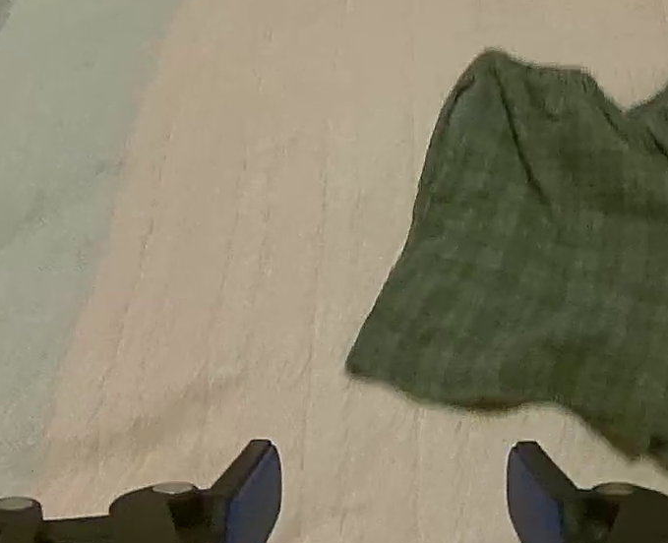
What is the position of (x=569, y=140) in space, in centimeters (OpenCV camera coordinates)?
(18.7, -10.7, 56.6)

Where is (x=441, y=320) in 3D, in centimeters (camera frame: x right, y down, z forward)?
(7.2, 3.3, 49.4)

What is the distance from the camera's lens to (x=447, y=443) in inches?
17.63

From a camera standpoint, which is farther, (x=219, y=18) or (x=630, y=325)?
(x=219, y=18)

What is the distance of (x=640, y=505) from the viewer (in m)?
0.096

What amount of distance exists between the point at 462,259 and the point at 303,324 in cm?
12.2

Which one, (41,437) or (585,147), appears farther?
(585,147)

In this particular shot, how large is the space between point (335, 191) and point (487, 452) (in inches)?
9.19

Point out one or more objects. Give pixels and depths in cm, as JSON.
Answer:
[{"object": "bed", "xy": [260, 95], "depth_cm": 63.2}]

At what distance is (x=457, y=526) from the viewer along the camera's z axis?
0.416 m

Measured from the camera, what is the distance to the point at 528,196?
0.546 metres

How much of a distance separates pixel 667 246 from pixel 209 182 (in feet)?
1.179

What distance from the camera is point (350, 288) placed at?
517mm

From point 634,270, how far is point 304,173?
0.263m

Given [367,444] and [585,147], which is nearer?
[367,444]

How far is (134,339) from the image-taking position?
497 mm

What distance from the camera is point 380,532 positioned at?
1.369ft

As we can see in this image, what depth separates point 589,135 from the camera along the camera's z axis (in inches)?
22.28
